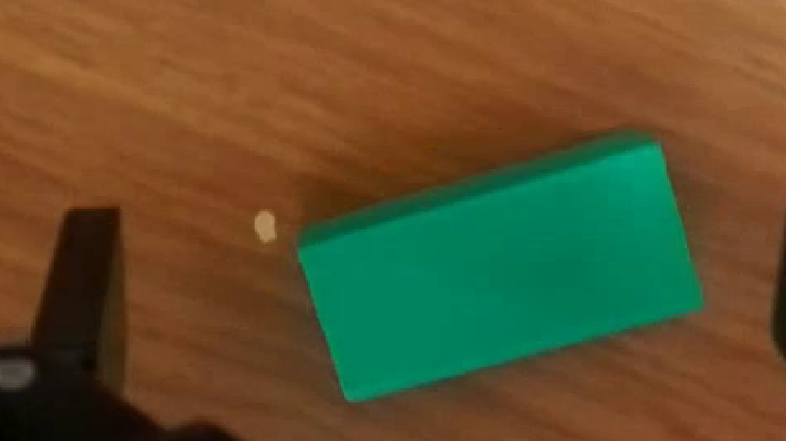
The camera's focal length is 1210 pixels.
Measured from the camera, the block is 19.4 centimeters away.
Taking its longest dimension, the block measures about 6.0 centimeters.
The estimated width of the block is 3.0 centimeters.
